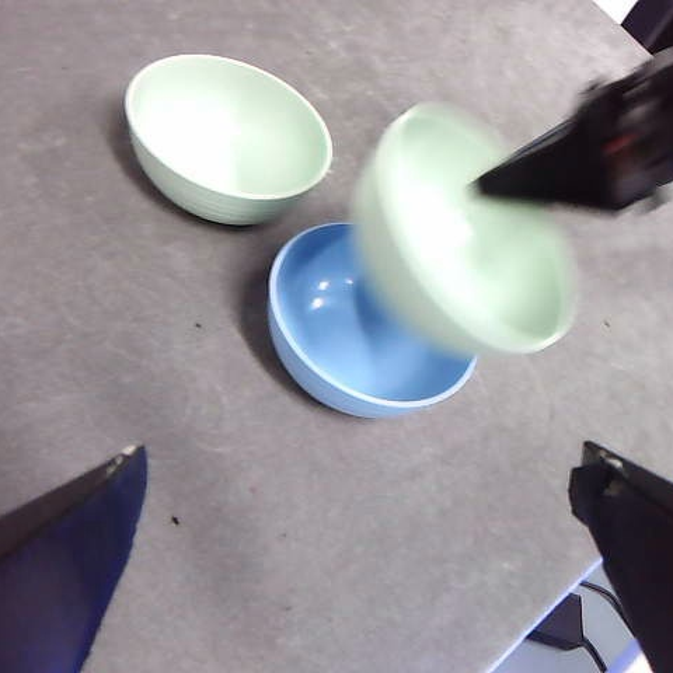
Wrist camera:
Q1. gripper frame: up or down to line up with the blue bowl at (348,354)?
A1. down

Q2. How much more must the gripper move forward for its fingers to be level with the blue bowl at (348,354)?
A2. 10.9 inches

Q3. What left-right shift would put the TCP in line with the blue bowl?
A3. left: 0.4 inches

